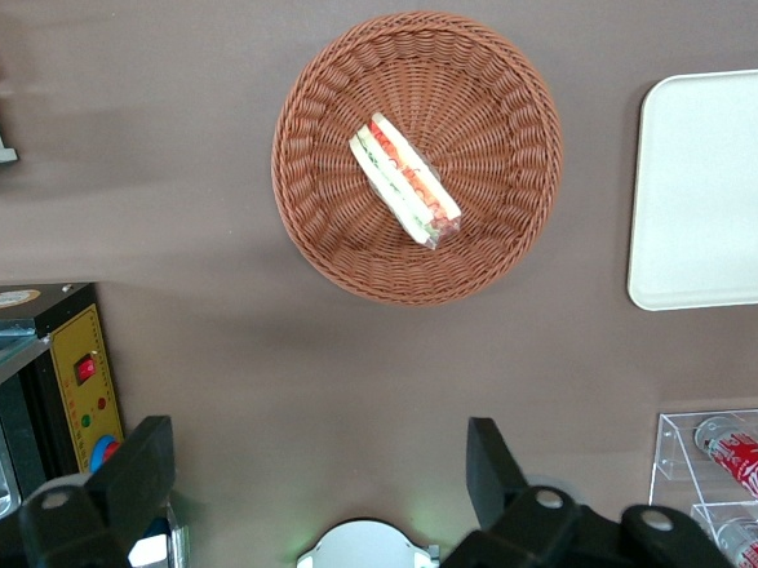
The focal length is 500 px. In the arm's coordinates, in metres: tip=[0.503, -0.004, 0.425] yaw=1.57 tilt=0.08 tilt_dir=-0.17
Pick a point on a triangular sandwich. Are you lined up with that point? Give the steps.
Triangular sandwich: at (406, 181)
Where the gripper would land: (353, 220)
Offset right in the picture ~ 0.053 m
Offset up in the picture ~ 0.050 m
Picture right, in the arm's axes = (cos(yaw), sin(yaw)) = (cos(1.57), sin(1.57)) = (0.001, 1.000)
Picture up, in the arm's axes = (-sin(yaw), cos(yaw)) = (-1.000, 0.001)
Move = offset right * picture right + offset up * picture up = 0.053 * (0.001, 1.000) + 0.050 * (-1.000, 0.001) = (-0.050, 0.053) m
Target = tip + move = (0.503, -0.004) + (-0.050, 0.053) = (0.453, 0.049) m
Distance to move = sqrt((-0.050)**2 + 0.053**2) = 0.073 m
Lined up (within 0.02 m)? 0.073 >= 0.02, so no
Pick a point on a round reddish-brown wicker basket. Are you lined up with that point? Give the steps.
Round reddish-brown wicker basket: at (333, 234)
Where the gripper would land: (353, 220)
Offset right in the picture ~ -0.022 m
Offset up in the picture ~ -0.014 m
Picture right, in the arm's axes = (cos(yaw), sin(yaw)) = (cos(1.57), sin(1.57)) = (0.001, 1.000)
Picture up, in the arm's axes = (-sin(yaw), cos(yaw)) = (-1.000, 0.001)
Move = offset right * picture right + offset up * picture up = -0.022 * (0.001, 1.000) + (-0.014) * (-1.000, 0.001) = (0.014, -0.022) m
Target = tip + move = (0.503, -0.004) + (0.014, -0.022) = (0.517, -0.026) m
Distance to move = sqrt(0.014**2 + (-0.022)**2) = 0.026 m
Lined up (within 0.02 m)? 0.026 >= 0.02, so no
